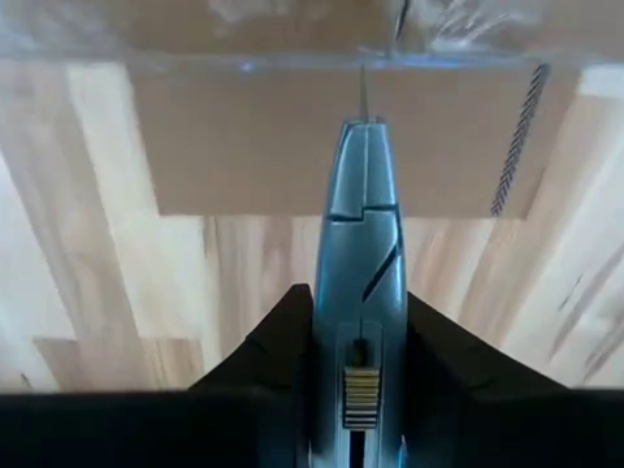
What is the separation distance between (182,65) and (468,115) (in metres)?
0.129

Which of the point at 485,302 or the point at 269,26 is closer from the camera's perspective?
the point at 269,26

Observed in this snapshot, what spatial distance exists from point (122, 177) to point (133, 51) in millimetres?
62

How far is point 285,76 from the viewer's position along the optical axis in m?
0.181

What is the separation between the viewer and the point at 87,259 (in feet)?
0.784

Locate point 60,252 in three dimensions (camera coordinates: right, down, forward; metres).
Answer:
(-0.142, 0.011, 0.236)

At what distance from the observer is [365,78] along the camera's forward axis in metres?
0.182

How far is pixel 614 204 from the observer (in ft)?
0.748

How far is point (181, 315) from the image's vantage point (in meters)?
0.270

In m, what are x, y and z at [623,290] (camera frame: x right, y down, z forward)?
(0.200, 0.036, 0.269)

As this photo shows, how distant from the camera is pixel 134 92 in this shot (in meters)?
0.183

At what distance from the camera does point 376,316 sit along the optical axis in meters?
0.077

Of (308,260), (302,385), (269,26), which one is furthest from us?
(308,260)

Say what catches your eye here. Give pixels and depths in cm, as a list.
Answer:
- grey-blue utility knife [360,222]: 7.9 cm

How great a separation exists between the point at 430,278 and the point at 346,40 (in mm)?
148

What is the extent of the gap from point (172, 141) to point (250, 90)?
45 mm

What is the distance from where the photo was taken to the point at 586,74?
0.598 feet

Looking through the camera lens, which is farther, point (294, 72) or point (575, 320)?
point (575, 320)
